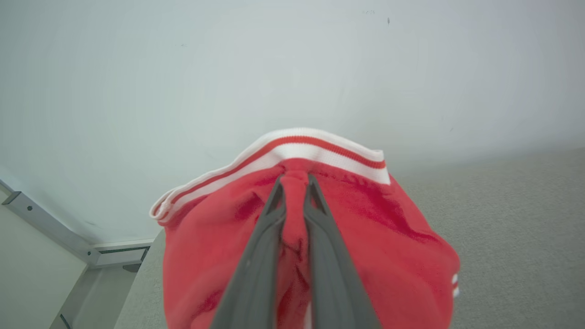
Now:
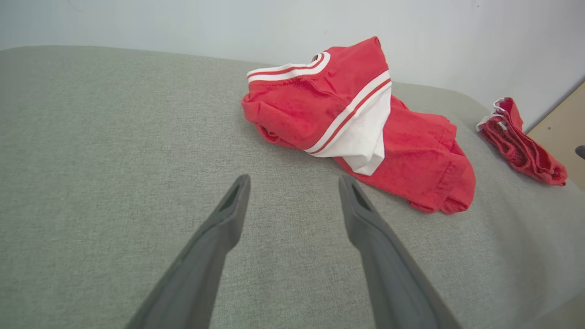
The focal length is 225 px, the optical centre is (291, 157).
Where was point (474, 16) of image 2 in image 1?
out of view
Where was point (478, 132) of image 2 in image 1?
out of view
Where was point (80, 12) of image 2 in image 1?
[222, 155]
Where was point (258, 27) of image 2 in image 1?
[380, 126]
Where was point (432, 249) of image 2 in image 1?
out of view
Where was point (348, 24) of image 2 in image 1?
[490, 92]
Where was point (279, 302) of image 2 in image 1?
out of view
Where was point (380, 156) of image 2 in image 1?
out of view
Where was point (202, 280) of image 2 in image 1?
on the gripper
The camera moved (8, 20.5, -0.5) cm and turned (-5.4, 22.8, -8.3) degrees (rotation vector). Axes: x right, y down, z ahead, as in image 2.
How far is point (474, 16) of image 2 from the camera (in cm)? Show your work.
Same point in image 1: out of view, so can't triangulate
Estimated depth ~ 62.3 cm
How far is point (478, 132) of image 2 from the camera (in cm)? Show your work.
Same point in image 1: out of view, so can't triangulate
Estimated depth ~ 41.4 cm
